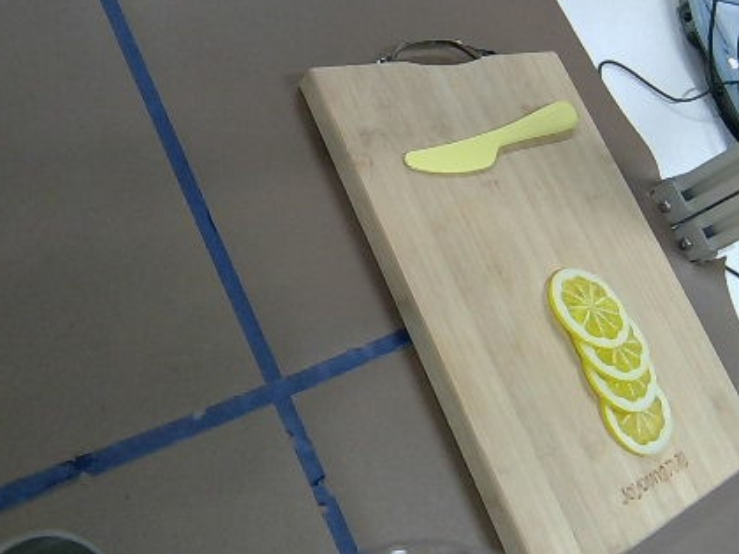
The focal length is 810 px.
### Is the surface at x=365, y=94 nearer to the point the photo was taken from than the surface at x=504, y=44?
Yes.

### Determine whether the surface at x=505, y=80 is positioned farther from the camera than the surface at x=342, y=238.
Yes.

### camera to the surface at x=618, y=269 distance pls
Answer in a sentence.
The surface at x=618, y=269 appears at a camera distance of 56.2 centimetres.

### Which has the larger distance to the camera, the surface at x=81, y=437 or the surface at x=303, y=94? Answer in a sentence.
Between the surface at x=81, y=437 and the surface at x=303, y=94, the greater distance from the camera belongs to the surface at x=303, y=94.

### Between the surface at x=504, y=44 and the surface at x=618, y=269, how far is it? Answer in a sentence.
The surface at x=504, y=44 lies at a distance from the surface at x=618, y=269 of about 19.9 centimetres.

